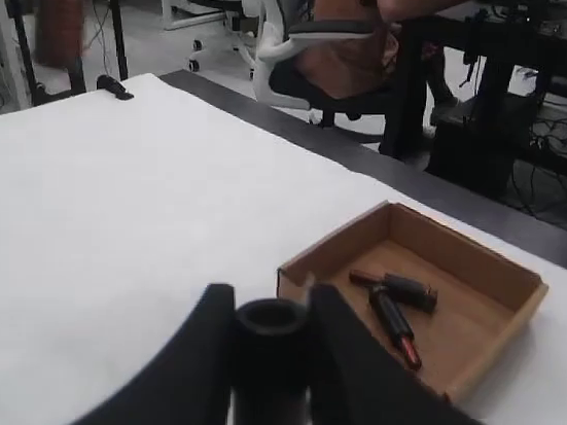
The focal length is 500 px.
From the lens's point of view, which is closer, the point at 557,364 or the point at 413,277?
the point at 557,364

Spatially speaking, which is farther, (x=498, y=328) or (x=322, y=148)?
(x=322, y=148)

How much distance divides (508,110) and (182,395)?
1.846m

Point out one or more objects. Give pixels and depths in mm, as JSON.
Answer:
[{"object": "cardboard box", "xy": [479, 268], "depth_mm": 448}]

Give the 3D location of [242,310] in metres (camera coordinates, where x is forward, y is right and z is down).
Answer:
(0.111, -0.009, 0.021)

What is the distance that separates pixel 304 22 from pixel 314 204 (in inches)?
41.16

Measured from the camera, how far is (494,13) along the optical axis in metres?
1.173

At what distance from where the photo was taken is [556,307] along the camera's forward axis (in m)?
0.441

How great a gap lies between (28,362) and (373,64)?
1.323m

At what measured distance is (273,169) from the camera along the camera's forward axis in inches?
23.85

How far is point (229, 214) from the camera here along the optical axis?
52.5 cm

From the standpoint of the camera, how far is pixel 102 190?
0.546 meters

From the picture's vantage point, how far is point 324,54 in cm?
150.7

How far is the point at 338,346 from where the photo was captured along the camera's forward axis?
0.298 feet

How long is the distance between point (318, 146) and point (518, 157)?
5.004 feet

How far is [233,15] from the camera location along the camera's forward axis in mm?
2949

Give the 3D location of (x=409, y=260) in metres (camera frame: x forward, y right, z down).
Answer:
(0.480, 0.117, 0.045)

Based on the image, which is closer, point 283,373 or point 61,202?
point 283,373
